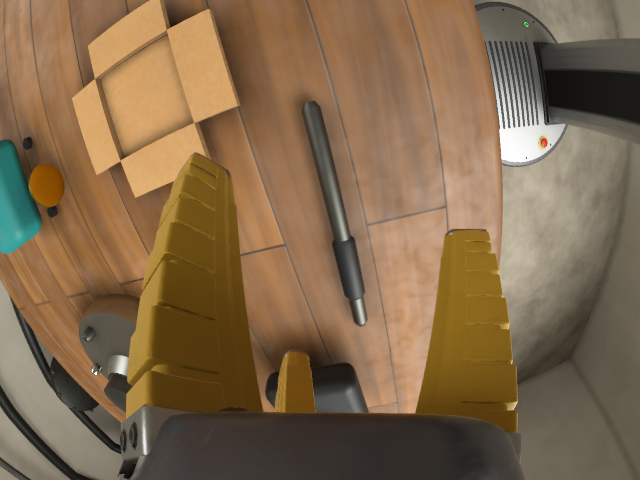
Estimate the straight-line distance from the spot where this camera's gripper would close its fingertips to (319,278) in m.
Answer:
0.153

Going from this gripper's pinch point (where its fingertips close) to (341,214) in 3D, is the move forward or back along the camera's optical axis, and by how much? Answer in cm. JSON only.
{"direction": "forward", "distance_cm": 10.1}

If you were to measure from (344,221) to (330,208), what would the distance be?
0.017m

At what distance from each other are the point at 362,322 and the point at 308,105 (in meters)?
0.220

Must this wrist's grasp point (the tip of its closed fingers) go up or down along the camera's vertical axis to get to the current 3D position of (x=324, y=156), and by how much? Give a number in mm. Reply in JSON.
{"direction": "up", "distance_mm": 81}

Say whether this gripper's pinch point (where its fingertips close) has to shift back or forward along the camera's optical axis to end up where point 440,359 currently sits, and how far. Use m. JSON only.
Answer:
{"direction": "back", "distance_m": 0.069}

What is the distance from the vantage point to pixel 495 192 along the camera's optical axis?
0.238 metres

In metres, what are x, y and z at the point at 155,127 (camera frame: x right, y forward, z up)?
(-0.147, 0.205, 0.101)

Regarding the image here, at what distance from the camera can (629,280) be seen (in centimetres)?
100.6

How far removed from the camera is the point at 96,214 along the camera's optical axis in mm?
254

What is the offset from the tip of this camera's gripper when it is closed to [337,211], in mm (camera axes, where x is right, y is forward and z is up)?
(13, 99, 39)

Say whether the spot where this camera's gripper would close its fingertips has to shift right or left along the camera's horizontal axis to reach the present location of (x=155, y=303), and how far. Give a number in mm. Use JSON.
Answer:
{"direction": "left", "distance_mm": 34}

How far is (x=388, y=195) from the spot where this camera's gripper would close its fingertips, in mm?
136

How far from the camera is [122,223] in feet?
0.852

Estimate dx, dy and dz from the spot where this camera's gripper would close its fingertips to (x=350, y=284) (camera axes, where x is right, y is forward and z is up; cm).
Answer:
(2.7, 12.9, -2.8)

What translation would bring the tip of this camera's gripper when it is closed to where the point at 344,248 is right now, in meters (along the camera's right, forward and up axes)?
(0.020, 0.111, 0.007)

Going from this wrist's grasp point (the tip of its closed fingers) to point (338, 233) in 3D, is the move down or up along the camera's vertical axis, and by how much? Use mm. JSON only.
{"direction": "up", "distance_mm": 21}

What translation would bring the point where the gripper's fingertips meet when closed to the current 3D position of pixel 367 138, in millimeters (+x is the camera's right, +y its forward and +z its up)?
(38, 86, 100)

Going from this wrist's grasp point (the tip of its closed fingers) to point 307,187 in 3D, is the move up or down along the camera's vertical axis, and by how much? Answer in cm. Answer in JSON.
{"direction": "up", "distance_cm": 6.1}
